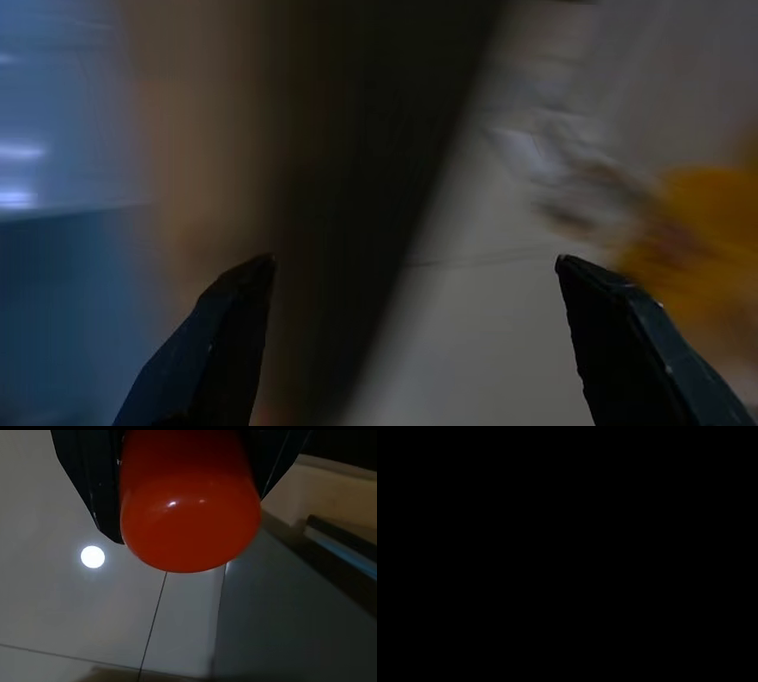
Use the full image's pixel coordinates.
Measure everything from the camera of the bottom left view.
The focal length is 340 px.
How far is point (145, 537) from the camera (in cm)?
6.5
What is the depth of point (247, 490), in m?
0.06
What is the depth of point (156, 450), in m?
0.06
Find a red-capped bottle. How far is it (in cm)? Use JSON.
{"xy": [189, 480], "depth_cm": 5.9}
